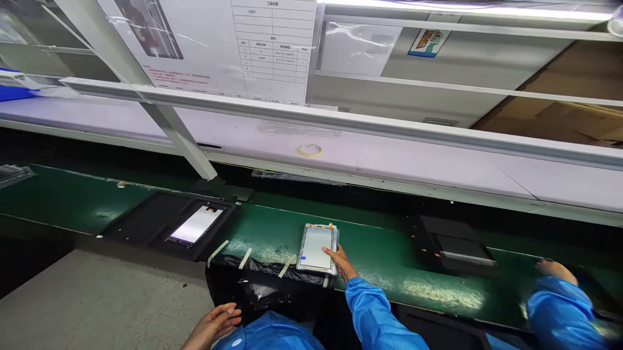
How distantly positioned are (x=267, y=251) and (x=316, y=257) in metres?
0.240

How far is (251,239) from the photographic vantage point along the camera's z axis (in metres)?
0.728

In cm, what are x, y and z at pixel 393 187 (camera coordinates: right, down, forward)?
(27.9, 6.3, 47.5)

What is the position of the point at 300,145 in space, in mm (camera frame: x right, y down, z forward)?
(-16, -135, 583)

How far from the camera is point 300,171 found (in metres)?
0.495

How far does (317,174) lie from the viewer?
494mm

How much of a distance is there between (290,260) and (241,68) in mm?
846

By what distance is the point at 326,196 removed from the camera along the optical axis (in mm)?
1068

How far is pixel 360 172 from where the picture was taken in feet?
1.599

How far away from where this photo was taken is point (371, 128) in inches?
9.98

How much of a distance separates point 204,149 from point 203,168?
9.7 cm

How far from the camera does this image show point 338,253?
0.592m

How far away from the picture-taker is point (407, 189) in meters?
0.473

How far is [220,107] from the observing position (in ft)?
0.920

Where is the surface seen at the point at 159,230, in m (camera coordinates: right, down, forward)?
(-0.636, 0.340, 0.662)
